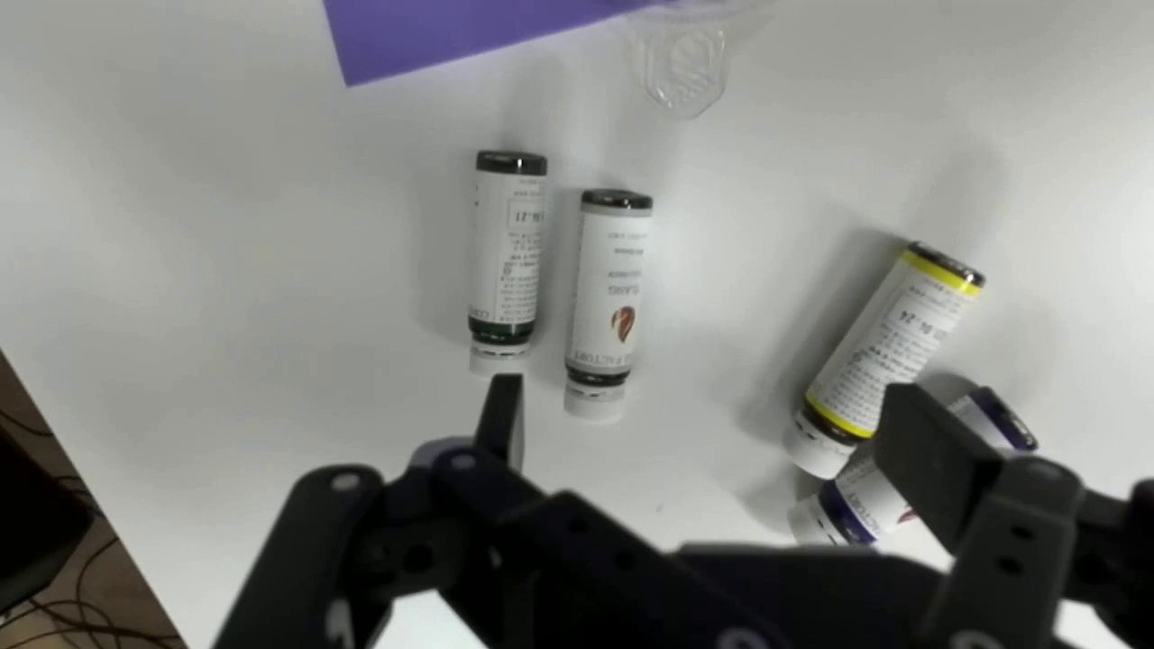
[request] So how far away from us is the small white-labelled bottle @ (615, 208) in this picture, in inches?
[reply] 8.4 in
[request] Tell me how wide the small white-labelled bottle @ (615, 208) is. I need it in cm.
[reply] 2.3 cm
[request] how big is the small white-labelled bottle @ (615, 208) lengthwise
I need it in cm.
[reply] 8.1 cm
